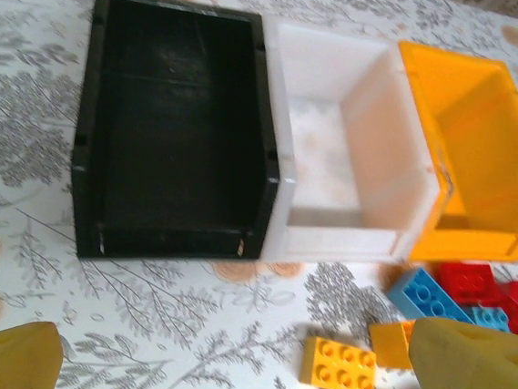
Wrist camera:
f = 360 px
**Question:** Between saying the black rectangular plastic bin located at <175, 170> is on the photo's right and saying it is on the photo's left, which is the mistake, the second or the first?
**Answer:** the first

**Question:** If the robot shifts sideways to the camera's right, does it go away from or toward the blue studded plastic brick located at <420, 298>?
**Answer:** toward

